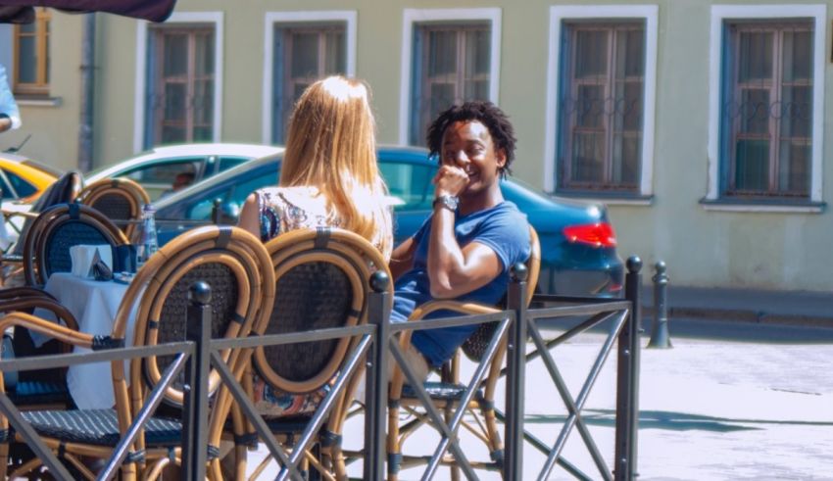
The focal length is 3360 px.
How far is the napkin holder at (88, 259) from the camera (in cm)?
1144.1
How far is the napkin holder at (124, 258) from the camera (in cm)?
1200.7
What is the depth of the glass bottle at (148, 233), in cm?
1275.3
